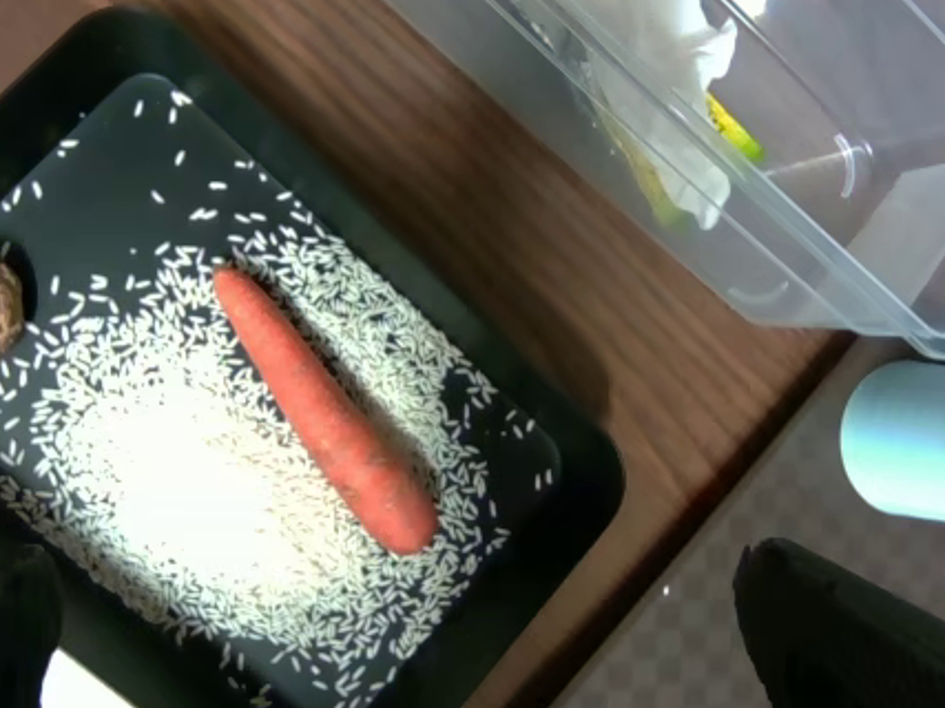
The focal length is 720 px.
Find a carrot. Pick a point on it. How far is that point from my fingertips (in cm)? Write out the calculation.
Where the fingertips would meet: at (392, 581), depth ≈ 9.5 cm
Carrot: at (368, 472), depth ≈ 27.7 cm
Ahead = object depth − fingertip depth = 27.7 − 9.5 = 18.2 cm
Right of the fingertips ≈ -1.1 cm
Down from the fingertips ≈ 2.2 cm
Total distance = √(ahead² + right² + down²) = √(18.2² + (-1.1)² + 2.2²) = 18.4 cm
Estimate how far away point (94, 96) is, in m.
0.281
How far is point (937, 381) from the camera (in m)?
0.325
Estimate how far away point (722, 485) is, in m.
0.342
